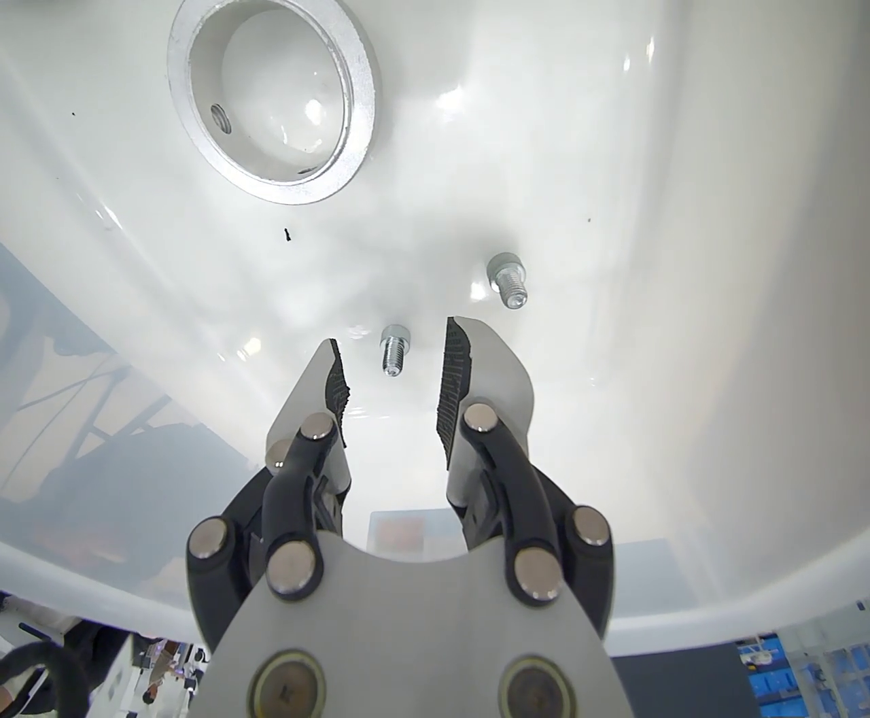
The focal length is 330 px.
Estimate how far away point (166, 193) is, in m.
0.103
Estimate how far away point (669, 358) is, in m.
0.140
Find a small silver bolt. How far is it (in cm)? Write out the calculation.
Pixel: (393, 350)
Opposite edges: (392, 377), (396, 325)
Span in pixels = sqrt((396 - 392)^2 + (377 - 325)^2) = 52 px
Physical span ≈ 2.2 cm
Depth = focal length * physical span / span in pixels = 330 * 2.2 / 52 = 14.0 cm
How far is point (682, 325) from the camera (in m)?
0.127
